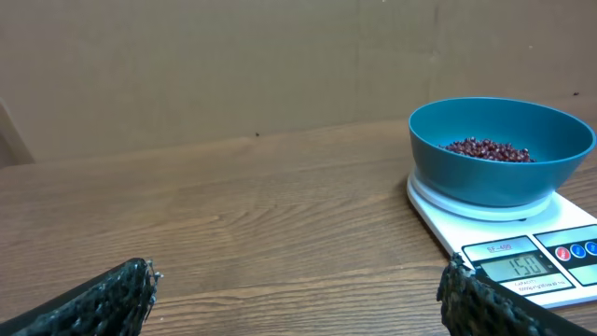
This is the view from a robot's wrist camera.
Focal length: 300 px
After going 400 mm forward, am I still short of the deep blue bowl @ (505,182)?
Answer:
no
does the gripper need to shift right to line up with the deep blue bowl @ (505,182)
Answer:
yes
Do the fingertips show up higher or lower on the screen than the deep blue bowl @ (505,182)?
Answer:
lower
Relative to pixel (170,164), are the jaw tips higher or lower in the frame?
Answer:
lower
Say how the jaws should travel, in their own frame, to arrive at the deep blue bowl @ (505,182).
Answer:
right by 184 mm, down by 56 mm and forward by 165 mm
